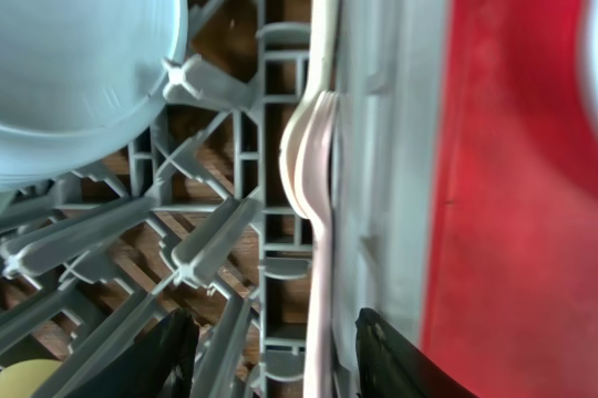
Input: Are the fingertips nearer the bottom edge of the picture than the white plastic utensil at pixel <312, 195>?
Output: yep
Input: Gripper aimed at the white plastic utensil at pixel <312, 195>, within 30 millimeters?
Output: yep
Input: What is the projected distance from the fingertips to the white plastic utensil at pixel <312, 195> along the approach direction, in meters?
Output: 0.072
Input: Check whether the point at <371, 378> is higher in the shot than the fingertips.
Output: nope
